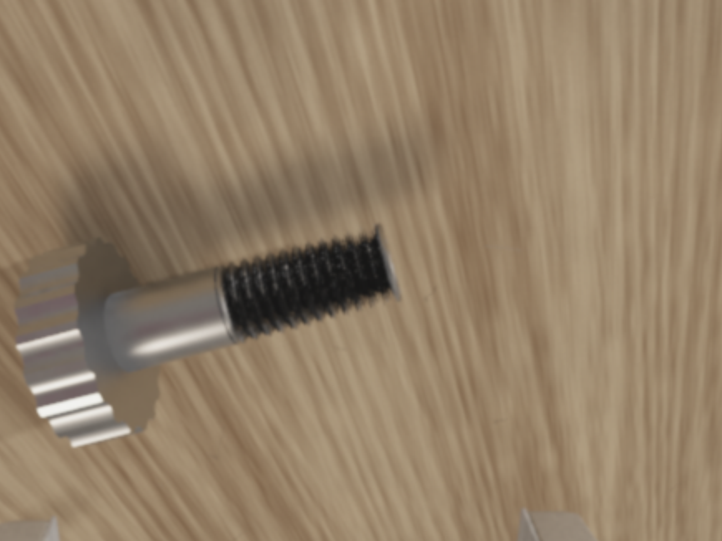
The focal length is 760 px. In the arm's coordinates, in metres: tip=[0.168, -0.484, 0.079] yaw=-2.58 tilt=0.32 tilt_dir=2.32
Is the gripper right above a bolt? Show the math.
Bolt: pixel (168, 321)
Going straight down, the gripper lands at: (273, 292)
Error right in the picture ≈ -0.019 m
Error up in the picture ≈ -0.004 m
Picture right, in the arm's axes = (cos(yaw), sin(yaw)) = (cos(-2.58), sin(-2.58)) = (-0.846, -0.533)
Picture up, in the arm's axes = (-sin(yaw), cos(yaw)) = (0.533, -0.846)
Move = error right · picture right + error up · picture up = -0.019 · (-0.846, -0.533) + (-0.004) · (0.533, -0.846) = (0.014, 0.014) m
Goal = tip + move = (0.168, -0.484) + (0.014, 0.014) = (0.182, -0.470) m
Distance to move = √(0.014² + 0.014²) = 0.01980 m
Lined up (within 0.02 m)? 0.01980 < 0.02, so yes
